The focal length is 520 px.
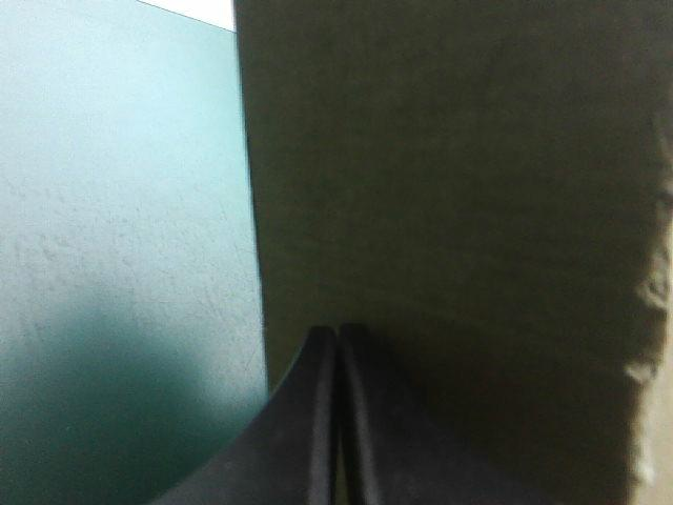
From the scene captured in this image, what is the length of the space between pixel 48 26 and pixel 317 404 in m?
0.527

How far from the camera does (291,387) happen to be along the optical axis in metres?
0.088

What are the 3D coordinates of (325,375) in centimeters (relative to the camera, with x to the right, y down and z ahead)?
(-0.1, 2.6, 9.2)

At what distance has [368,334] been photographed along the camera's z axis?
0.373ft

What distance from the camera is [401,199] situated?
104 mm

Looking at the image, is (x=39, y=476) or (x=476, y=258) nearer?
(x=476, y=258)

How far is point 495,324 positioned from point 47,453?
31.5cm

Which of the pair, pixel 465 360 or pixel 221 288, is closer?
pixel 465 360

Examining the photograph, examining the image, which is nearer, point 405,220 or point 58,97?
point 405,220

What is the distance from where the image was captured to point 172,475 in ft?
1.157

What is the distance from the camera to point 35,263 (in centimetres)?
36.4

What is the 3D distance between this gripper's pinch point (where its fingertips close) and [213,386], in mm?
317

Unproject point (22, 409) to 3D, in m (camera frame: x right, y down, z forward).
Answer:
(-0.184, 0.109, 0.313)

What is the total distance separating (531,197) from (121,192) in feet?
1.368

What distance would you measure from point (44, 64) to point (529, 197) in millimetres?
491

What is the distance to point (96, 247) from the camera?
40.1 centimetres

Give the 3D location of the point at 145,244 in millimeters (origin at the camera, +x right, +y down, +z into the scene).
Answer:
(-155, 15, 434)

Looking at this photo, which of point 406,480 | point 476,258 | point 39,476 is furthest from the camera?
point 39,476

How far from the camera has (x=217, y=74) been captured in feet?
2.076

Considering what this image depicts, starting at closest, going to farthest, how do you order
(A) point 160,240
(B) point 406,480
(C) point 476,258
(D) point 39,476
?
(B) point 406,480 < (C) point 476,258 < (D) point 39,476 < (A) point 160,240

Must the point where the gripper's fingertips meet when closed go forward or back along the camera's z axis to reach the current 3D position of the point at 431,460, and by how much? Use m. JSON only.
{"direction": "back", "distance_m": 0.053}

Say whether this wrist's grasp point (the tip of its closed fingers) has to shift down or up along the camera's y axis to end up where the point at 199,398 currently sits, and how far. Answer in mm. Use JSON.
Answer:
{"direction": "down", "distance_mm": 98}

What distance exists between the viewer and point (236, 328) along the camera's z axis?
0.450 metres

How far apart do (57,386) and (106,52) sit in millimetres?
339

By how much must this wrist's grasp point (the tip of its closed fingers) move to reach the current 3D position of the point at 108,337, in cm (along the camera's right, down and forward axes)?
(-16.0, 4.7, 25.2)

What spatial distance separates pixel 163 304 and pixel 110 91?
0.730ft

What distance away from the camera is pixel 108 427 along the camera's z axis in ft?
1.118
